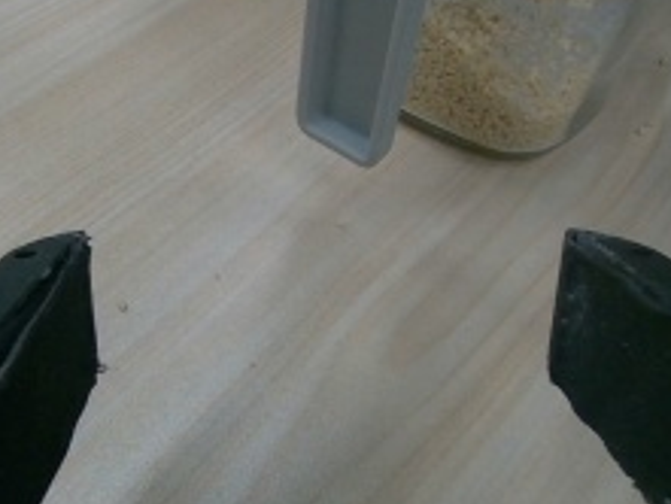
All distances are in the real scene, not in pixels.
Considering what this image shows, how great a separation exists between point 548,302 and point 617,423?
0.069 metres

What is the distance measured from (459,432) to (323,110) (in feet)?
0.237

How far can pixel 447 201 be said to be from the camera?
169 millimetres

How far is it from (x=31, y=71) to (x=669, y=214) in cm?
17.9

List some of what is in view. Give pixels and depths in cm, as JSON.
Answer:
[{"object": "jar", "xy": [517, 25], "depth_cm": 14.6}]

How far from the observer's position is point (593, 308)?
0.092m

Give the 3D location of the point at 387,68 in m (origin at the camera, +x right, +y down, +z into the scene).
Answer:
(0.009, -0.035, 0.125)

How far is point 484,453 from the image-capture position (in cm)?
13.4

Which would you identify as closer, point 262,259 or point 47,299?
point 47,299

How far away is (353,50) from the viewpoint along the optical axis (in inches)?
5.02

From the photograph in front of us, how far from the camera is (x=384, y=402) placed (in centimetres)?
13.8

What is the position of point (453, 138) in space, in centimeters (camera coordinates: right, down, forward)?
(3.2, -3.1, 18.1)

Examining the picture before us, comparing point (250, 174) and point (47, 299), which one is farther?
point (250, 174)

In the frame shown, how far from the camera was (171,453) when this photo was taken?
128 millimetres

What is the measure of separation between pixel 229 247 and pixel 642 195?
0.106 m

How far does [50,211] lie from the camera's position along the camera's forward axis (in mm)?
158

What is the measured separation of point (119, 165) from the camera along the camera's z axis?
168 mm
